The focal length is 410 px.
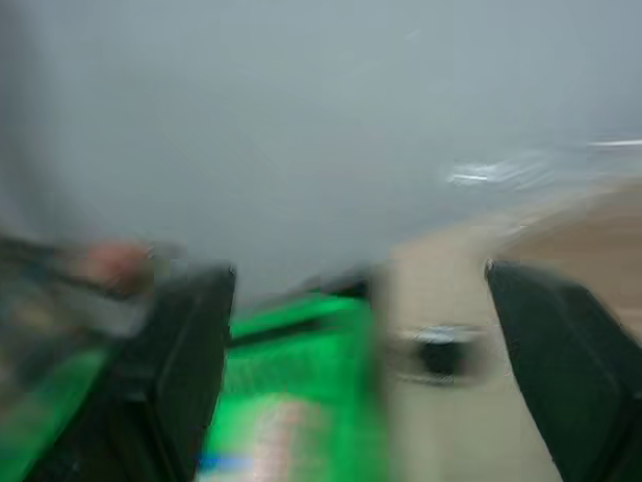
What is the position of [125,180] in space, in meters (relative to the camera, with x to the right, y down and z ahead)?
(-0.379, -0.117, 0.793)

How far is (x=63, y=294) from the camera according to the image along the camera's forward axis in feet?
2.483

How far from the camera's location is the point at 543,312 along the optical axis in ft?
0.250

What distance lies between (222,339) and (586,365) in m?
0.069

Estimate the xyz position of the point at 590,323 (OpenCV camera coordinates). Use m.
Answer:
(0.045, 0.014, 0.068)

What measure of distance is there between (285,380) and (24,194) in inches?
31.40

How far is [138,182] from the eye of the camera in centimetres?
79.1

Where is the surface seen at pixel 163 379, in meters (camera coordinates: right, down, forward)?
(-0.023, 0.021, 0.061)

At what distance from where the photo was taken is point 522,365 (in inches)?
3.37

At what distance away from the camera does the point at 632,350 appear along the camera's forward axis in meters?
0.062

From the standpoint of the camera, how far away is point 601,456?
0.207 ft

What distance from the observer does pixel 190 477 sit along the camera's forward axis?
0.226 ft

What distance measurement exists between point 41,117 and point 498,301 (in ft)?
3.058

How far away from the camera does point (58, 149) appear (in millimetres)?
792

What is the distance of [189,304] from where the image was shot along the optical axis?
0.075m
